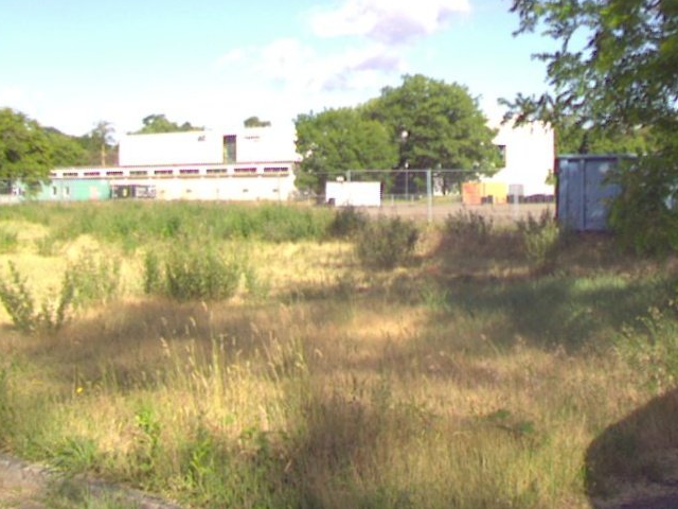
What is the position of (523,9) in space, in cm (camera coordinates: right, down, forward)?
(189, -244, 1062)

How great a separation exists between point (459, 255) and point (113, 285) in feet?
25.1

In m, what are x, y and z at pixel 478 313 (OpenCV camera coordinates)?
(1.41, 0.57, 10.70)

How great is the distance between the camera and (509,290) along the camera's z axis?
12.5 meters

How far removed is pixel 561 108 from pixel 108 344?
15.9 ft

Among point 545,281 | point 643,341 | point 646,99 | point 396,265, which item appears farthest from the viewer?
point 396,265

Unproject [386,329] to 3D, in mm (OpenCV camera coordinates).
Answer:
(454, 689, 10264)

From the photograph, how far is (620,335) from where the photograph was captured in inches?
339

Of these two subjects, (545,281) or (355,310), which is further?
(545,281)

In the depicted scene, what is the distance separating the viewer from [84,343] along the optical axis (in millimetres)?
10640

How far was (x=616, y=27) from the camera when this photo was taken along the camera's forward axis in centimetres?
999

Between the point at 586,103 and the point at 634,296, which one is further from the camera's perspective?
the point at 634,296

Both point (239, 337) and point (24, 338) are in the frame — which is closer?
point (239, 337)

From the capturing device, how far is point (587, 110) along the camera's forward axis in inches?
339

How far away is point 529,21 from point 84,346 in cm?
544

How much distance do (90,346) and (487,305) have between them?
4068mm

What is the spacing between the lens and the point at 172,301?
1293 cm

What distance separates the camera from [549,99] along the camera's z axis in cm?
897

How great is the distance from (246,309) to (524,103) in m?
4.45

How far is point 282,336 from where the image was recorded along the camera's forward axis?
9956 millimetres

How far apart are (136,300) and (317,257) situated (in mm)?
6094

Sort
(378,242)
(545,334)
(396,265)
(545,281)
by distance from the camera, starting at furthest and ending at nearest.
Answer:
(378,242)
(396,265)
(545,281)
(545,334)

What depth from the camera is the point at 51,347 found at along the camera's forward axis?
416 inches
